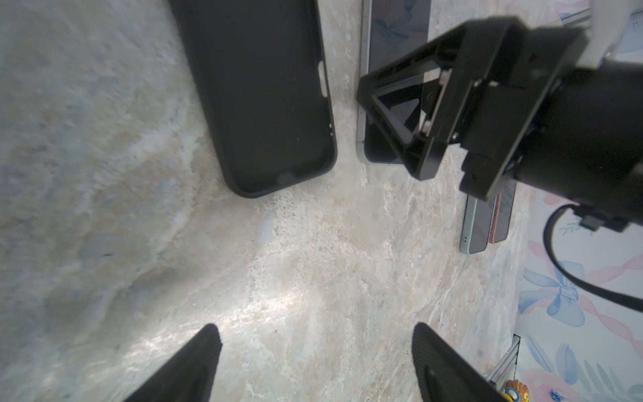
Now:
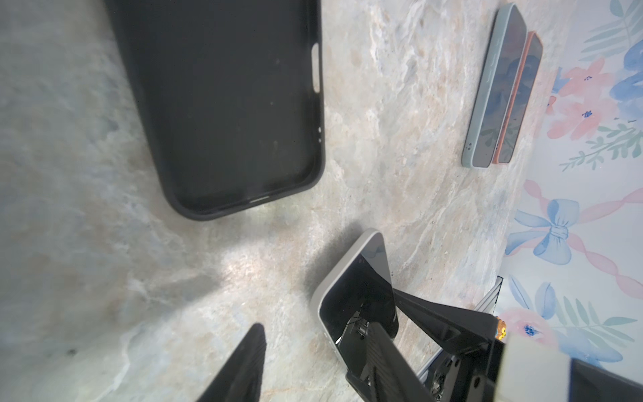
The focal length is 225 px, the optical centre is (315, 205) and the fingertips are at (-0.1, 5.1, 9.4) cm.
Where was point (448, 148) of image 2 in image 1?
[447, 244]
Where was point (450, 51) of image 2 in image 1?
[441, 181]
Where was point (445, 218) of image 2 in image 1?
[451, 297]
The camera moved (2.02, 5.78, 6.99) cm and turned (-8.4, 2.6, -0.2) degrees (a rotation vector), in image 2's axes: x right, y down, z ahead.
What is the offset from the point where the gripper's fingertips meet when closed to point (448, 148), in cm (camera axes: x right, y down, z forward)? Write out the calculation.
In image 1: (447, 244)
Lens distortion: small, but non-square pixels can throw off triangulation
Depth ~ 22.8 cm
Right of the camera ~ 13.5 cm
Down from the camera ~ -5.4 cm
From the fingertips = (right, down, depth) - fingertips = (13.5, -5.4, 22.8) - (-0.1, 5.1, 9.4) = (13.6, -10.5, 13.4) cm
Is that point where the fingertips would close? no
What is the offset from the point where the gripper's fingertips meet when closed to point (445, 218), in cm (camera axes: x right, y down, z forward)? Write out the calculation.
In image 1: (451, 297)
Lens distortion: small, but non-square pixels can throw off triangulation
Depth ~ 26.7 cm
Right of the camera ~ 15.5 cm
Down from the camera ~ 1.4 cm
From the fingertips = (right, down, depth) - fingertips = (15.5, 1.4, 26.7) - (-0.1, 5.1, 9.4) = (15.6, -3.7, 17.3) cm
Is that point where the fingertips would close? no
